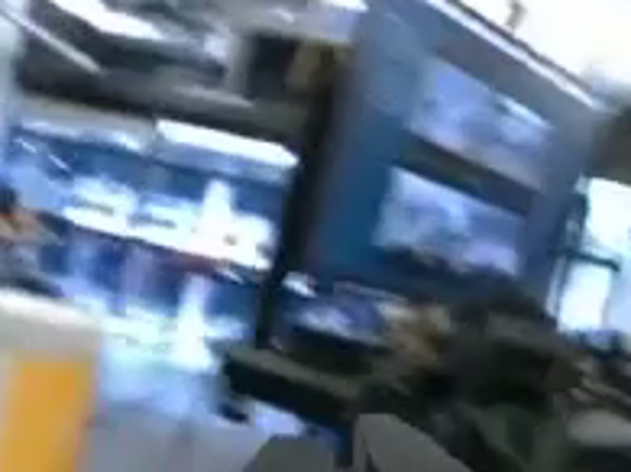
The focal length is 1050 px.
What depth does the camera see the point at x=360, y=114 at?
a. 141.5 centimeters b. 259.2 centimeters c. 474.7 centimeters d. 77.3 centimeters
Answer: a
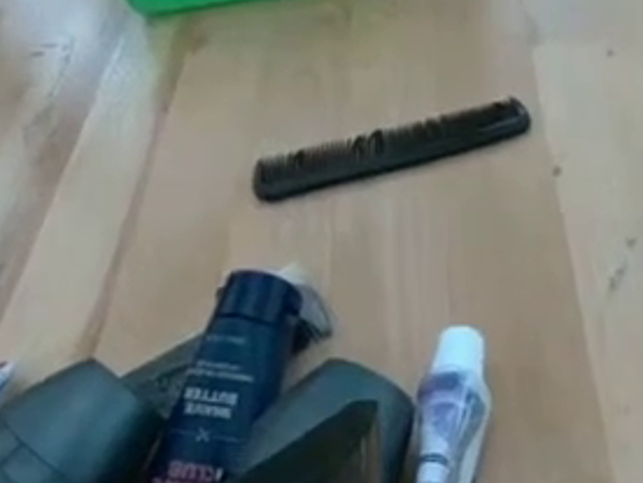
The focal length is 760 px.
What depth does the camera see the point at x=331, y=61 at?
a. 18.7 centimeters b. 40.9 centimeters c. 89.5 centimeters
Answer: b
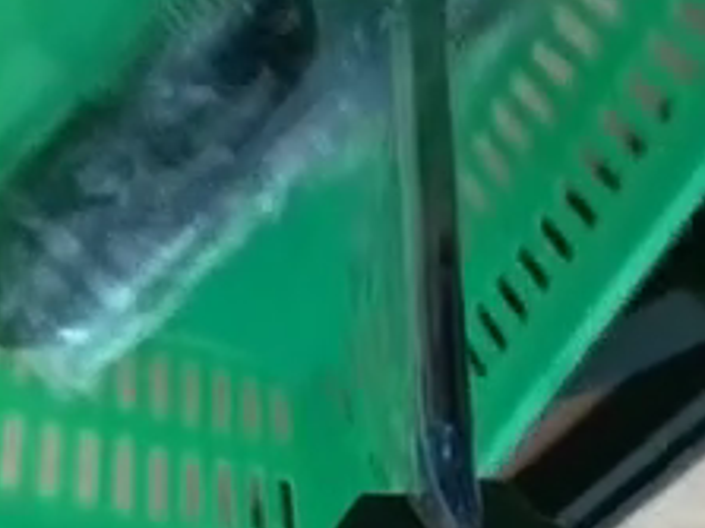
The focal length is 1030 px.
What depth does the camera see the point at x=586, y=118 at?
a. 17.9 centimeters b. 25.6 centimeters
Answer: a
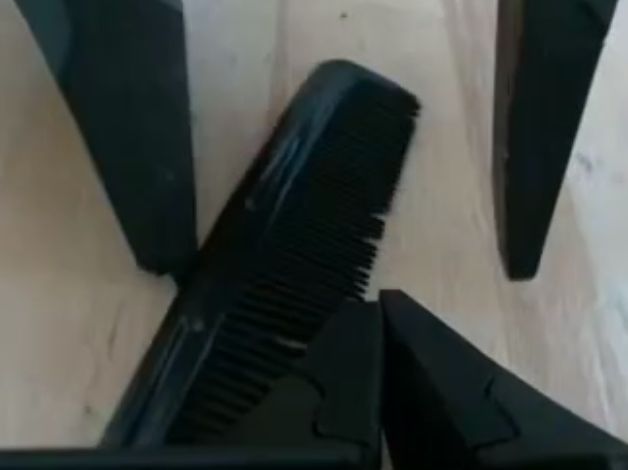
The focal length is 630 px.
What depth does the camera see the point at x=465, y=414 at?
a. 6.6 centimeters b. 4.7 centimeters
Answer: a
